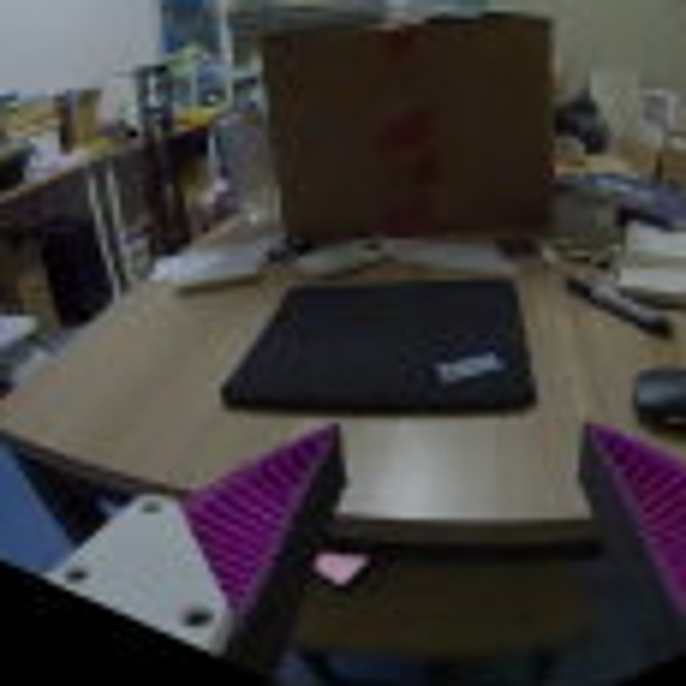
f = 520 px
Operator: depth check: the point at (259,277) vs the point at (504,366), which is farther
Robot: the point at (259,277)
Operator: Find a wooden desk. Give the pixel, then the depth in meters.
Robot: (498,450), 0.340 m
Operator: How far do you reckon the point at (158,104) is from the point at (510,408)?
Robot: 2.916 m
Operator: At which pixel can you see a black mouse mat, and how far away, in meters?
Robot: (384,343), 0.477 m
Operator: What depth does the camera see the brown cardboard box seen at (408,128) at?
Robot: 0.663 m
